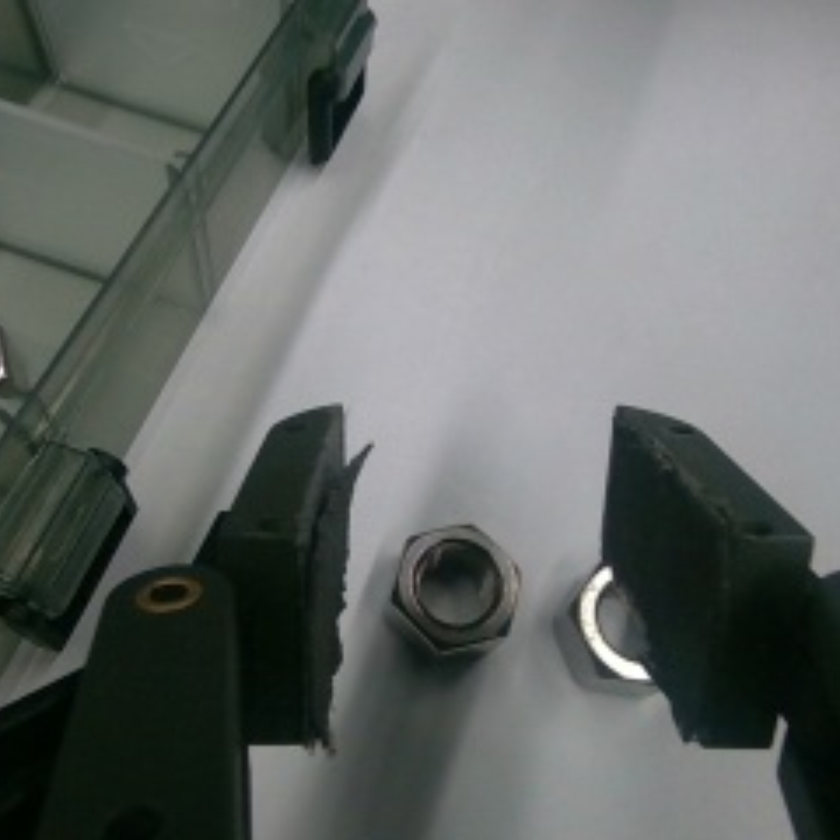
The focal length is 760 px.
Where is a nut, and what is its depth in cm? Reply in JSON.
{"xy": [456, 589], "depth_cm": 13.7}
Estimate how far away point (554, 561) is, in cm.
14.6
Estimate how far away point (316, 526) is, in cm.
8.0
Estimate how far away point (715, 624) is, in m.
0.074
